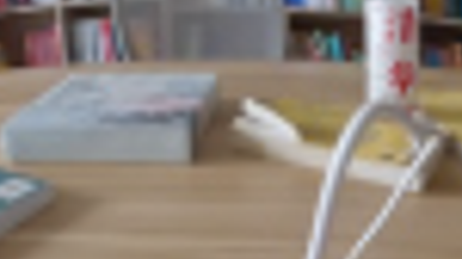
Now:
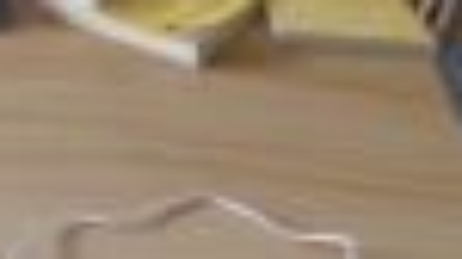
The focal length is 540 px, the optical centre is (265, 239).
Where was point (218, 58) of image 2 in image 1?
[433, 184]
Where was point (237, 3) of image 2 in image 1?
[430, 138]
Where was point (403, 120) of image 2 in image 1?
out of view
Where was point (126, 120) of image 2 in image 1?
[373, 236]
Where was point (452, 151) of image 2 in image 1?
out of view
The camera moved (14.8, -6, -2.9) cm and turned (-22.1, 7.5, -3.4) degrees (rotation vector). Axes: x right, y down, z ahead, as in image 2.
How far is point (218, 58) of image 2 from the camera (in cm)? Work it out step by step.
Match in image 1: (433, 184)
Lens distortion: too large to triangulate
Depth ~ 48.8 cm
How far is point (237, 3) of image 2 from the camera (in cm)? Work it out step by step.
Match in image 1: (430, 138)
Lens distortion: too large to triangulate
Depth ~ 51.8 cm
